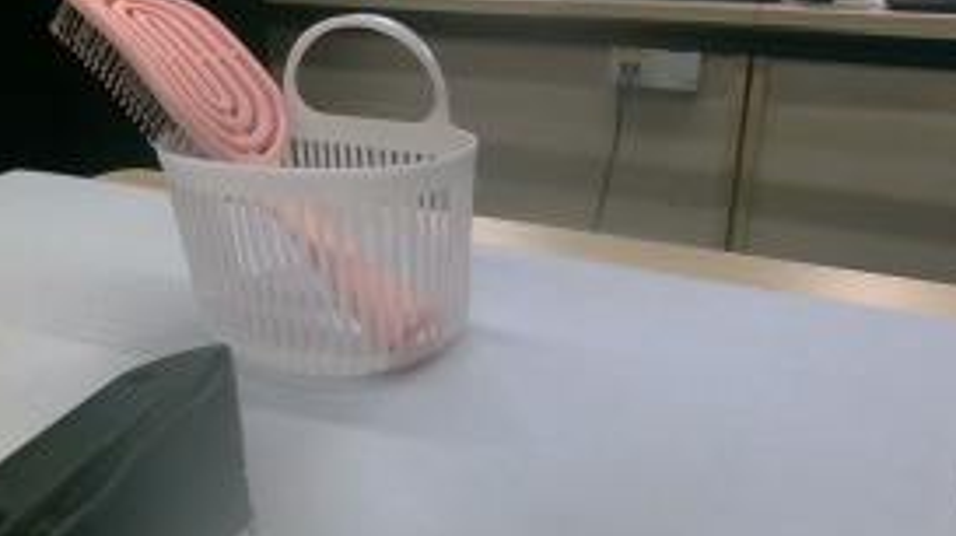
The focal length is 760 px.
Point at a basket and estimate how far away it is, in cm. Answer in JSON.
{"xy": [323, 239], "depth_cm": 29.4}
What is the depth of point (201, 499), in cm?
7.0
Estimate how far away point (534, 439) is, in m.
0.290
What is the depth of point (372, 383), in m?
0.326
